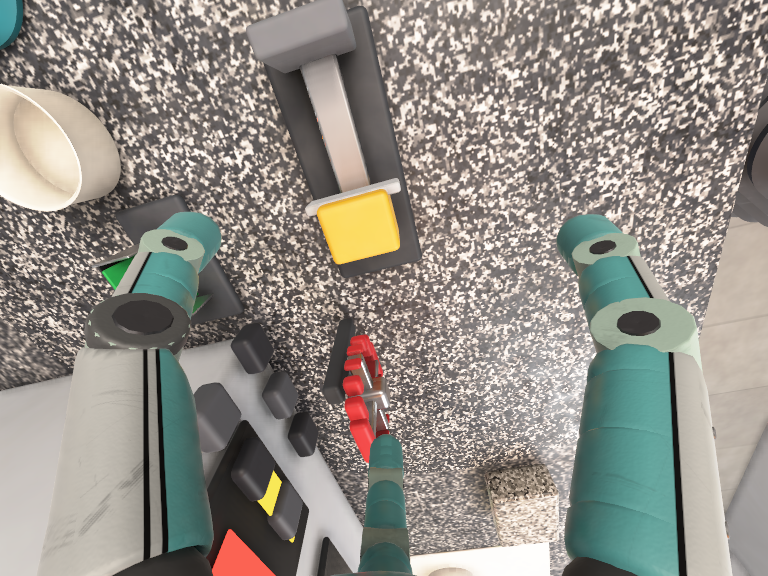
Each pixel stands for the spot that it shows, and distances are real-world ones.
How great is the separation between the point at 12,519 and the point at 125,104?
0.404 meters

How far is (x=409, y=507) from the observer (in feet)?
2.230

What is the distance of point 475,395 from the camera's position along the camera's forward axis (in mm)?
517

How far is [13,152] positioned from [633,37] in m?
0.651

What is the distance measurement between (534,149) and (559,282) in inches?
7.08

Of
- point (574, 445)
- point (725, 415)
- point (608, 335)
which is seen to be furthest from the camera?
point (725, 415)

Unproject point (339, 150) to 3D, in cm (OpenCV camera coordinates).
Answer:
(-4.6, -14.2, 31.5)

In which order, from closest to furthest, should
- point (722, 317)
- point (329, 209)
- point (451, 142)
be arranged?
1. point (329, 209)
2. point (451, 142)
3. point (722, 317)

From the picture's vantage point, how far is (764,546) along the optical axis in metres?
1.963

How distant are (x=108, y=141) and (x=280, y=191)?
18.2 centimetres

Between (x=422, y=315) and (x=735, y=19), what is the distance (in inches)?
16.89

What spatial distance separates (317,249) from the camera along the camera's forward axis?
0.398 meters

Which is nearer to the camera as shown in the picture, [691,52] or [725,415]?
[691,52]

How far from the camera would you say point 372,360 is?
348 mm

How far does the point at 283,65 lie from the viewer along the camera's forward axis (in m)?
0.268

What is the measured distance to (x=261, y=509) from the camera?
0.359 meters

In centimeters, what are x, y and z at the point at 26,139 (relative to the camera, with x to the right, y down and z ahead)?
(-39.6, -16.4, 33.9)

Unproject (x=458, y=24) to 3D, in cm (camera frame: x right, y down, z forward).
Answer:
(7.1, -25.0, 29.0)

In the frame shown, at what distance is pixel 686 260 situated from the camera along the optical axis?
0.399 meters

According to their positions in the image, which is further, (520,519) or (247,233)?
(520,519)

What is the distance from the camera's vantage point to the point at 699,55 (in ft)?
0.982

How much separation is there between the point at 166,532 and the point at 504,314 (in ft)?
1.470

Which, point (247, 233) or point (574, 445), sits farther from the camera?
point (574, 445)
